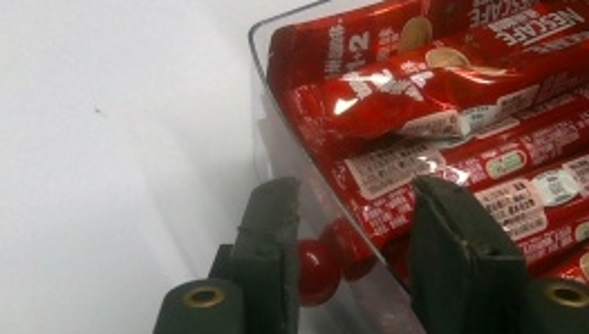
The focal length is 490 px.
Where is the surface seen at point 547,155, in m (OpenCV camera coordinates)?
(0.072, -0.003, 0.135)

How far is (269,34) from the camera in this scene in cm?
13.3

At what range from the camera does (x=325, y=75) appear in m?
0.14

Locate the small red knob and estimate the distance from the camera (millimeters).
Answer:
(321, 272), 101 millimeters

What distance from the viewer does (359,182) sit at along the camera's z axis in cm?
11.8

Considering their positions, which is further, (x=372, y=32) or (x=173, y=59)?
(x=173, y=59)

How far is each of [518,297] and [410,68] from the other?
0.09 m

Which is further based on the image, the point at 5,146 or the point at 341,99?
the point at 5,146

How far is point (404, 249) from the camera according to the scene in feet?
0.35

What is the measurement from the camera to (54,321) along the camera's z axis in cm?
13.1

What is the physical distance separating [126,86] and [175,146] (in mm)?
35

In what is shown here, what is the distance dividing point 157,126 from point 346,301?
93mm

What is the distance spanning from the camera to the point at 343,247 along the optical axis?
100 mm

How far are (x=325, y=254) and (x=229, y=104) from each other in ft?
0.36

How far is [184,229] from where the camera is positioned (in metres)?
0.16

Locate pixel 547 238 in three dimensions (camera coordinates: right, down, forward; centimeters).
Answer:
(6.4, 1.8, 11.9)

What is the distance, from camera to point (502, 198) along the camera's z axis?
12.0cm

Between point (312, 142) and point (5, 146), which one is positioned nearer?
point (312, 142)
